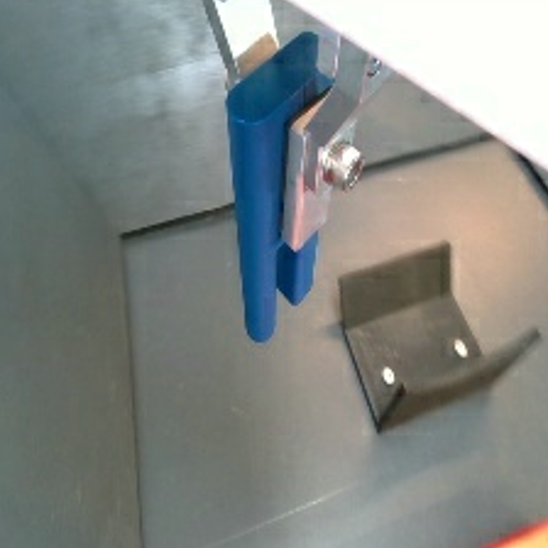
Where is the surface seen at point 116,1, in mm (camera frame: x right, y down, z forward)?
(-159, -206, 379)

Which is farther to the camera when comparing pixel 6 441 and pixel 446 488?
pixel 446 488

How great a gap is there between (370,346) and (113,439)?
0.778 ft

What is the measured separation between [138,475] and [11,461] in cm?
10.2

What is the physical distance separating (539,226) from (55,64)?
21.39 inches

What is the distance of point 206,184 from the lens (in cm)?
42.7

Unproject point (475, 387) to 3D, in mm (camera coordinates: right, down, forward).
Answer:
(178, 75, 342)

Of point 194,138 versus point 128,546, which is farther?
point 194,138

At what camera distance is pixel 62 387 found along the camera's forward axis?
28.7cm

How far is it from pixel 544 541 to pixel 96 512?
313 mm

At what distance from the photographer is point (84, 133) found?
38.9 cm

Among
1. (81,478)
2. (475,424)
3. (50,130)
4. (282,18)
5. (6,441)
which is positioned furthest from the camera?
(282,18)

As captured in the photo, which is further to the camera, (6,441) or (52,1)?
(52,1)

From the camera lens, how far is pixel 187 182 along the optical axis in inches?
16.58

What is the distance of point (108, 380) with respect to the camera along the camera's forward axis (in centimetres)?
32.5

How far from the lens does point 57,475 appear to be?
10.17 inches

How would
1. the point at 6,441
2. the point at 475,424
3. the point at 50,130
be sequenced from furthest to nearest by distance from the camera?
the point at 50,130
the point at 475,424
the point at 6,441

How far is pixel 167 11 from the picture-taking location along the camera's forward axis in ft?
1.283

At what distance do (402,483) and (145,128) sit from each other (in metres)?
0.358

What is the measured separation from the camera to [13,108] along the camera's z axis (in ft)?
1.183

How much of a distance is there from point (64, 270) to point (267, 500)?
232 mm

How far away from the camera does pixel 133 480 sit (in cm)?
30.4

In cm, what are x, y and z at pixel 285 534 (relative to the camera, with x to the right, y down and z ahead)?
(0.9, 15.6, 30.3)
